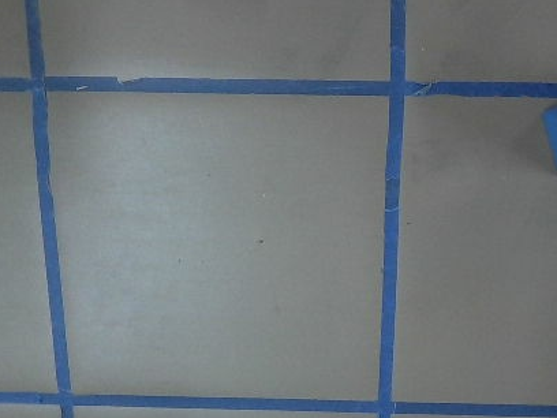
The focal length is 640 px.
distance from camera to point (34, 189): 0.472 metres.
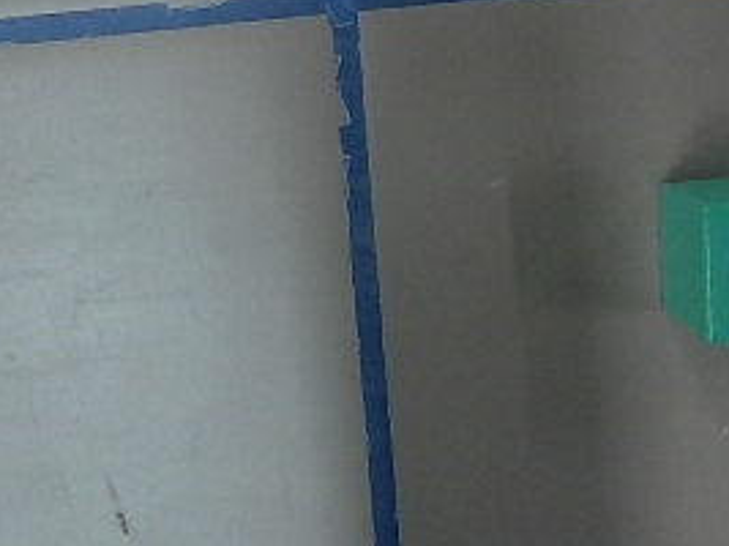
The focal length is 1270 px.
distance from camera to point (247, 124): 0.468 metres.
